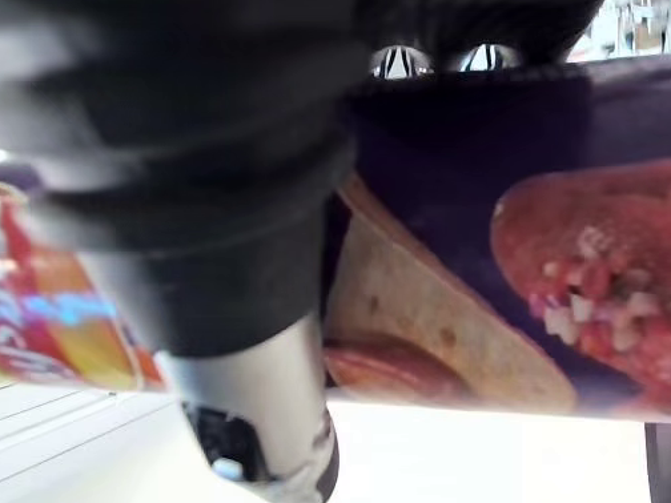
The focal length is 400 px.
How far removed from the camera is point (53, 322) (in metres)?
0.10

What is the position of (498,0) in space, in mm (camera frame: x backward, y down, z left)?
(-72, -46, -30)

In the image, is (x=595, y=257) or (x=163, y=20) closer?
(x=163, y=20)

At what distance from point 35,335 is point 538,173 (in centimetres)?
11.3

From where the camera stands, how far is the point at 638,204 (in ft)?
0.22

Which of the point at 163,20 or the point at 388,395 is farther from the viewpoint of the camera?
the point at 388,395

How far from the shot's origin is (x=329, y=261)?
8.3cm

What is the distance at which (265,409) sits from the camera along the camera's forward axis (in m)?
0.07

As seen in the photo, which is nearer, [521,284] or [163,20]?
[163,20]

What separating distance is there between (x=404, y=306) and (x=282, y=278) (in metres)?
0.03

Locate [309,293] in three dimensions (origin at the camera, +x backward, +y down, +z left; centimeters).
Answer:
(-6.7, 0.7, 0.4)

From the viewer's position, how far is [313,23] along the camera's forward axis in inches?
1.93

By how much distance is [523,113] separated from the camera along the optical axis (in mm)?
71

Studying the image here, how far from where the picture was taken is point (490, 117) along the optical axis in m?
0.07

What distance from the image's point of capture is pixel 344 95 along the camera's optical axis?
3.14 inches

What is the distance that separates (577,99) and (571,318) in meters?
0.04

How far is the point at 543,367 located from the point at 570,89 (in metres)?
0.05

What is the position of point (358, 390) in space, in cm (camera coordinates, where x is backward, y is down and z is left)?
(-8.5, 2.9, -0.5)

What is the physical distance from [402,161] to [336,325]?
36mm

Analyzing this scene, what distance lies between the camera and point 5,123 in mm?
51

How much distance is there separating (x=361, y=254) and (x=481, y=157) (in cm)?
2.9
